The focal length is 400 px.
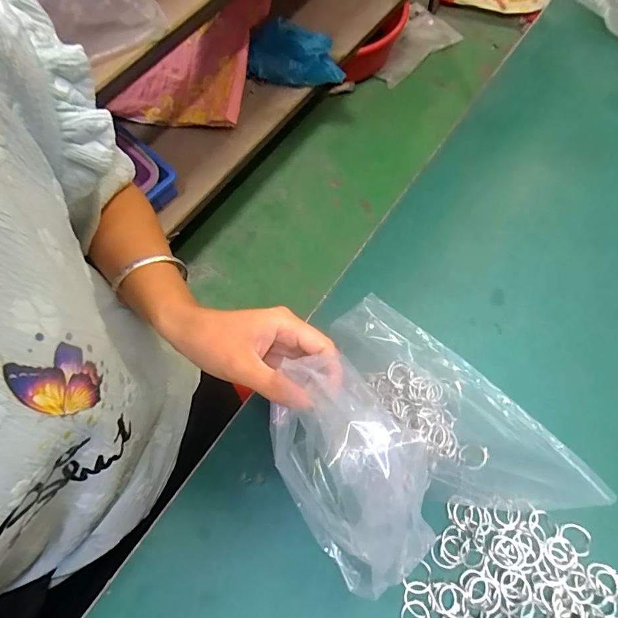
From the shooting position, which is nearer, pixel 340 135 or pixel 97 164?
pixel 97 164

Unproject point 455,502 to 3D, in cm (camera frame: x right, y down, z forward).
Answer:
(11.2, 14.8, 30.9)

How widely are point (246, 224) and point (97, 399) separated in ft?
3.458

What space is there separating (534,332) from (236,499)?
0.962ft

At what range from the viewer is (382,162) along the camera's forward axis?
128.4cm

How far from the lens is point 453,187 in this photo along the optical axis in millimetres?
414

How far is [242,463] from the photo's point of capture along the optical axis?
0.330 metres

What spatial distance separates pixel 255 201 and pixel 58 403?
1112mm

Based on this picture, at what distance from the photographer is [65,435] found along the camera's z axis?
0.718 ft

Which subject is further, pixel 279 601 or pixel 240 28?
pixel 240 28

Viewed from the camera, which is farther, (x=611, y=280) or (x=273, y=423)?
(x=611, y=280)

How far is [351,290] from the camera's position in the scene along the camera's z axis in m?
0.376

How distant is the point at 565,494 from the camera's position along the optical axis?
0.852 feet

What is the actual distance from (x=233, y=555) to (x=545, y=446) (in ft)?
0.782

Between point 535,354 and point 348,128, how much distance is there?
1135mm

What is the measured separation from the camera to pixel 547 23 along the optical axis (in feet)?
1.546

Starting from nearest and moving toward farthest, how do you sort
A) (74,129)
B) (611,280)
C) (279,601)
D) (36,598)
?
(74,129) < (279,601) < (611,280) < (36,598)

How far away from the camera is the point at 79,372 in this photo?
22.0cm

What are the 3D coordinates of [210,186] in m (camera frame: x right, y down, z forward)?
(-0.268, -0.334, 1.100)

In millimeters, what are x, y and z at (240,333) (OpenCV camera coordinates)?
(-46, 17, 275)

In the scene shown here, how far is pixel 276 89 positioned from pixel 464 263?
957 mm

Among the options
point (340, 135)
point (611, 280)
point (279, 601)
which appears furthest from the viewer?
point (340, 135)

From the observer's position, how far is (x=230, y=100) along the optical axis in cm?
104.1
